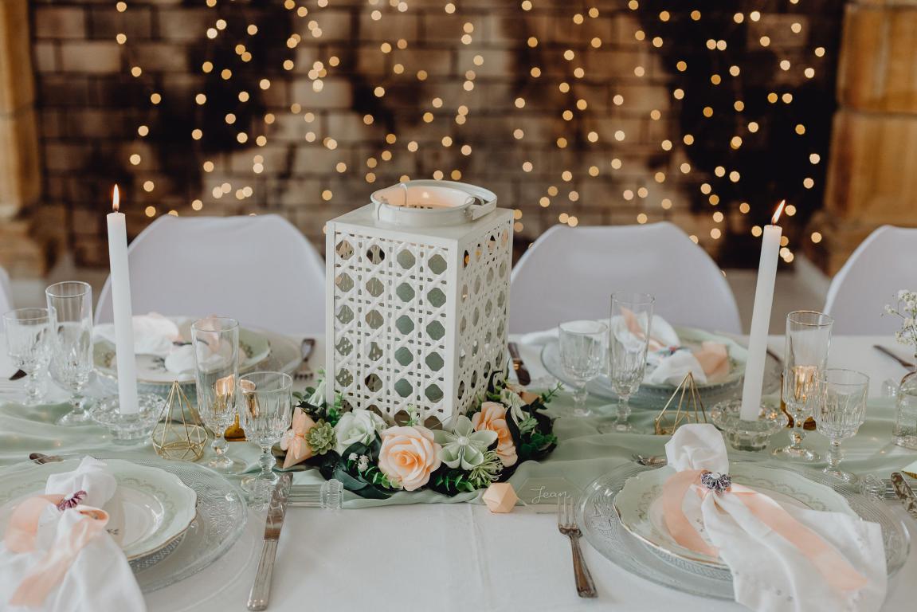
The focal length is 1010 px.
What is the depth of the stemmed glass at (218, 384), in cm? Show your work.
Edges: (215, 317), (222, 470)
Real size across the line of sight ≈ 21.0 cm
Size in the image = sqrt((222 - 215)^2 + (470 - 317)^2) = 153 px
Distance from the camera = focal length * real size / size in the image = 1010 * 21.0 / 153 = 138.6 cm
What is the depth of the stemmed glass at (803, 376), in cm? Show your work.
Edges: (810, 310), (794, 458)
Real size across the line of sight ≈ 22.1 cm
Size in the image = sqrt((810 - 794)^2 + (458 - 310)^2) = 149 px
Distance from the camera = focal length * real size / size in the image = 1010 * 22.1 / 149 = 149.8 cm
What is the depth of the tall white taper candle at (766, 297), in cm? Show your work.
Edges: (774, 212), (749, 421)
Real size across the line of sight ≈ 31.2 cm
Size in the image = sqrt((774 - 749)^2 + (421 - 212)^2) = 210 px
Distance from the camera = focal length * real size / size in the image = 1010 * 31.2 / 210 = 150.1 cm
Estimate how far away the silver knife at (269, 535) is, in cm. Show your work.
Edges: (285, 473), (255, 611)
Real size across the line of sight ≈ 17.1 cm
Size in the image = sqrt((285 - 255)^2 + (611 - 473)^2) = 141 px
Distance from the camera = focal length * real size / size in the image = 1010 * 17.1 / 141 = 122.5 cm
